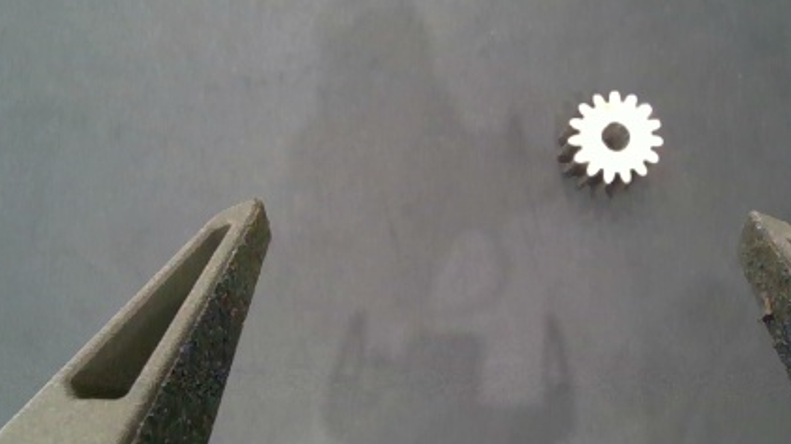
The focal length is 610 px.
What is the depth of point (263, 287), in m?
0.34
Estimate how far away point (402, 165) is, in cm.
34.7
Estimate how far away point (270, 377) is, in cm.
33.2
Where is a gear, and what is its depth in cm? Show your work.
Location: (610, 143)
Endpoints: (572, 129), (656, 155)
Span in pixels = √((656 - 572)² + (155 - 129)²) = 88 px
Real span ≈ 4.6 cm
Distance = focal length × real span / span in pixels = 610 × 4.6 / 88 = 31.9 cm
